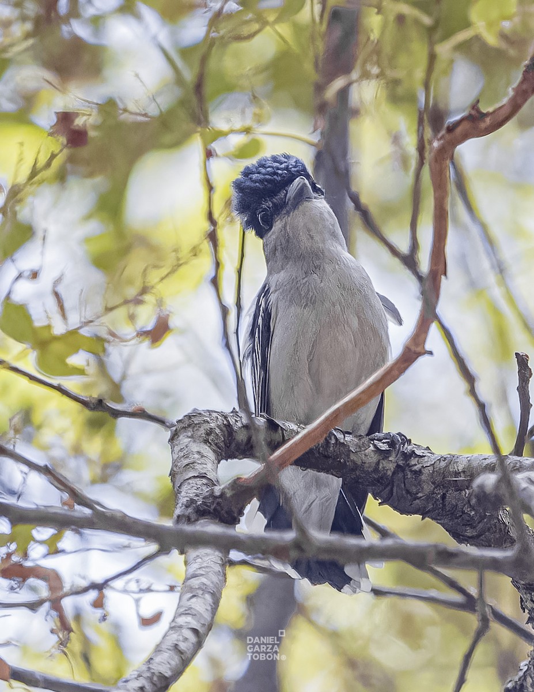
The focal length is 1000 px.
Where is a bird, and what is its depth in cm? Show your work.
Position in the image: (309, 343)
Edge pixels: (284, 153), (340, 589)
Apparent span = √((340 − 284)² + (589 − 153)²) = 440 px
Physical span ≈ 13.8 cm
Distance from the camera = focal length × physical span / apparent span = 1000 × 13.8 / 440 = 31.4 cm
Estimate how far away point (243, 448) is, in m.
0.26
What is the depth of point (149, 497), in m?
0.32
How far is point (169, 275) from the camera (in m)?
0.32
